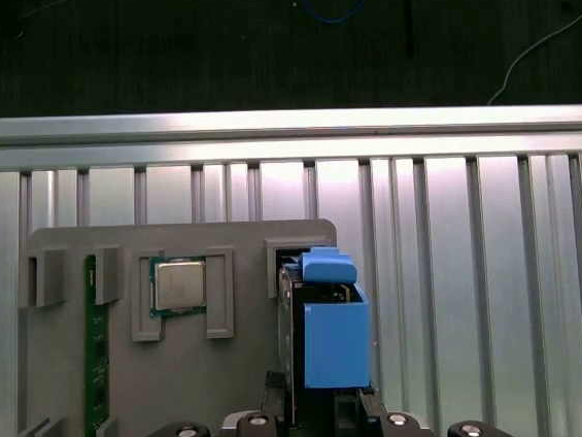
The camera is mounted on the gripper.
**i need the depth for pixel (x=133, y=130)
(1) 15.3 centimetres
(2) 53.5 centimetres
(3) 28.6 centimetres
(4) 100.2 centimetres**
3

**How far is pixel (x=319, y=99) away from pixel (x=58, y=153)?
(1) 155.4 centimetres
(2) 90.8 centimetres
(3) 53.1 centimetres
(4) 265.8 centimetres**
2

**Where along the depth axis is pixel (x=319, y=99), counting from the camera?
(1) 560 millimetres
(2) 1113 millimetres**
2

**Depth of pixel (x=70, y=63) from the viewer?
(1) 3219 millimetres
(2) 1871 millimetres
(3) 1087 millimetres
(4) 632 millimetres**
3

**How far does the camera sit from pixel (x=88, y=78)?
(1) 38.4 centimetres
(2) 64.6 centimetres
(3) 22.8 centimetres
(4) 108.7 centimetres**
4

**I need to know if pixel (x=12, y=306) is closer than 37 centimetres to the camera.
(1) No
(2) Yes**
2

